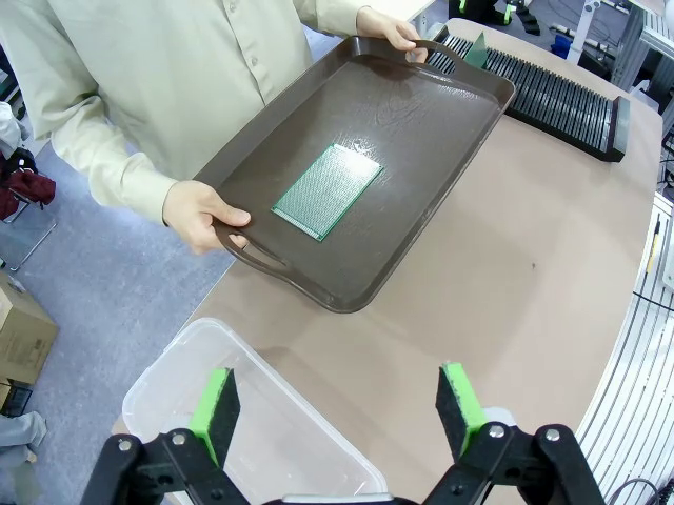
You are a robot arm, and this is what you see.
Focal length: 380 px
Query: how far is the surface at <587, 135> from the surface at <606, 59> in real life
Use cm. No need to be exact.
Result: 182 cm.
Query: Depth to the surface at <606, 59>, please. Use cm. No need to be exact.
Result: 165 cm.
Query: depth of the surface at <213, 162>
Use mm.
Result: 498 mm.
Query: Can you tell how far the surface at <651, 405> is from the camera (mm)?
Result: 525 mm.
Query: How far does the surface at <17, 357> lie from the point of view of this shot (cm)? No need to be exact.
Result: 129 cm.
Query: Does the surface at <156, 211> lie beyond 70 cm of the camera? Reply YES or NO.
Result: NO.
